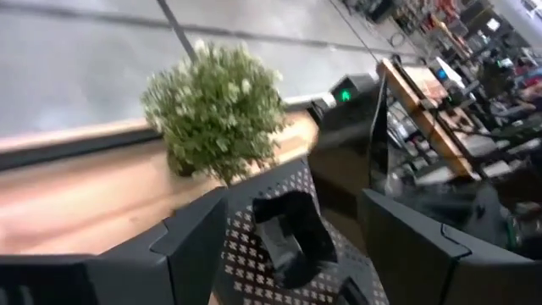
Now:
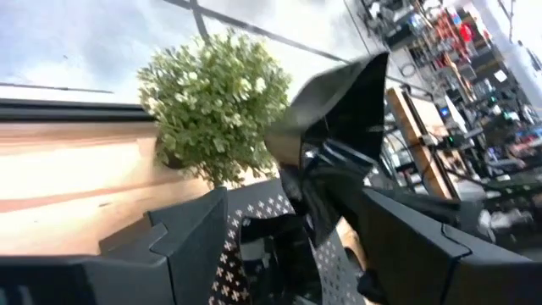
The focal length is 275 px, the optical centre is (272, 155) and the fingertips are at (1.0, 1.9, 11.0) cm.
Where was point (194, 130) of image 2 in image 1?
[198, 136]
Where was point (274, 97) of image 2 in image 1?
[261, 93]
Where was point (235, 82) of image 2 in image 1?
[224, 88]
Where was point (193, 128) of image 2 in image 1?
[197, 135]
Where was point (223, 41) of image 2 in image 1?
[206, 54]
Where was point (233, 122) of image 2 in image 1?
[229, 123]
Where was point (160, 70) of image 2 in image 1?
[158, 92]
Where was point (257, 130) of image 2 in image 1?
[251, 125]
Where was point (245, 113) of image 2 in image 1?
[238, 113]
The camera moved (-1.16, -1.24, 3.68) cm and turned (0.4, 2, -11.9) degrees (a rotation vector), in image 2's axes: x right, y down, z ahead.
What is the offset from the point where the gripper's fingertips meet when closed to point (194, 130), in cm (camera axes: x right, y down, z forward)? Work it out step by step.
In image 1: (198, 136)
Lens distortion: small
Without the rotation = (198, 136) rotated by (-0.4, -2, 11.9) degrees = (193, 122)
Shift in y = 122 − 130 = -8 px, too small to triangulate
Estimated depth ≈ 26.6 cm
Right of the camera = (x − centre x) × depth ÷ focal length = (194 − 272) × 26.6 ÷ 275 = -7.5 cm
Down from the camera = (y − centre y) × depth ÷ focal length = (130 − 155) × 26.6 ÷ 275 = -2.4 cm
From the fingertips = (right, down, depth) − fingertips = (-7.5, -2.4, 26.6) − (1.0, 1.9, 11.0) = (-8.5, -4.3, 15.6) cm
Between the fingers? no
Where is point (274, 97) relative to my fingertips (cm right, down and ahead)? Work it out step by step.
In image 1: (261, 93)
Lens distortion: small
Without the rotation = (261, 93) rotated by (-0.4, -2, 11.9) degrees = (264, 93)
Shift in x = 264 − 274 = -10 px
Pixels from centre = 264 − 272 = -8 px
Depth = (focal length × move right − pixels from centre × move ahead) ÷ shift = (275 × (-1.16) − (-8) × 3.68) ÷ (-10) = (-319 − (-29.44)) ÷ (-10) = -289.56 ÷ (-10) = 29.0 cm
Right of the camera = (x − centre x) × depth ÷ focal length = (274 − 272) × 29.0 ÷ 275 = 0.2 cm
Down from the camera = (y − centre y) × depth ÷ focal length = (97 − 155) × 29.0 ÷ 275 = -6.1 cm
From the fingertips = (right, down, depth) − fingertips = (0.2, -6.1, 29.0) − (1.0, 1.9, 11.0) = (-0.8, -8.0, 18.0) cm
Between the fingers? no
